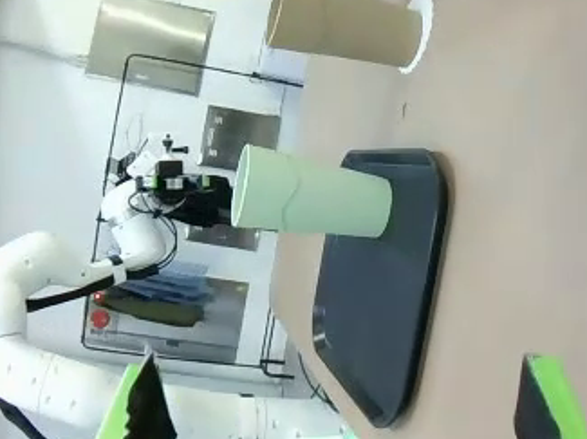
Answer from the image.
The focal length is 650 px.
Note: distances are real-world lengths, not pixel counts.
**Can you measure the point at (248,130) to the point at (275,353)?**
155.9 cm.

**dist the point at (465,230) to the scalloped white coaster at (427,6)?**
28.3 cm.

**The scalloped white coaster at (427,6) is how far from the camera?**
66.6 cm.

